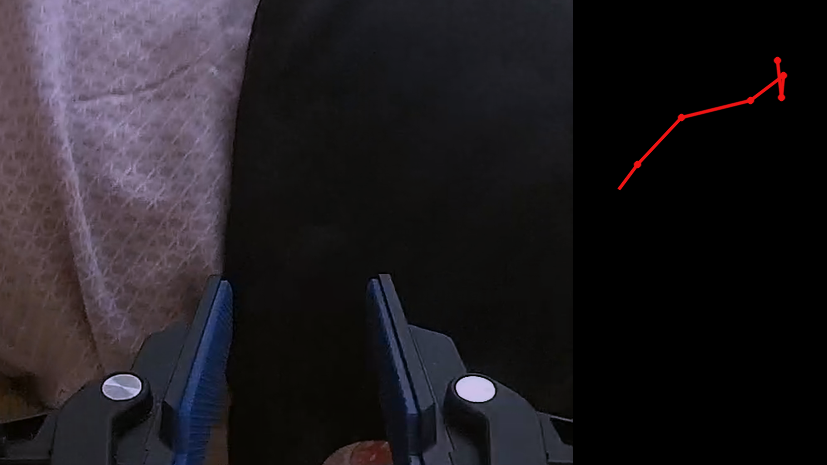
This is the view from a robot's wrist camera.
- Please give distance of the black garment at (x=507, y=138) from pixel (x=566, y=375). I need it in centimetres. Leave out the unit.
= 8.7
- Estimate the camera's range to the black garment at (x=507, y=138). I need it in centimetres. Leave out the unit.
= 15.7
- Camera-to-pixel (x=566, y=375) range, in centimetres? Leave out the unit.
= 15.8
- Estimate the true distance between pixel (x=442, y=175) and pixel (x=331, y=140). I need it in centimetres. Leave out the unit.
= 3.5
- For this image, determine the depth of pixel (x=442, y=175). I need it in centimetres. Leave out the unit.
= 14.6
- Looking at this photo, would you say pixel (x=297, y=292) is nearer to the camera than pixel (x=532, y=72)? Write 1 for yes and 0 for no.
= 1
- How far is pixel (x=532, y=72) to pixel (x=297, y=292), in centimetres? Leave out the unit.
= 12.5
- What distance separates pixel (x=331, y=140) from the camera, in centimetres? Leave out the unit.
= 13.9
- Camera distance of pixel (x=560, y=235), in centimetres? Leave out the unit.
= 15.3
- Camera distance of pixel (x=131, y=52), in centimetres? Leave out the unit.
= 13.6
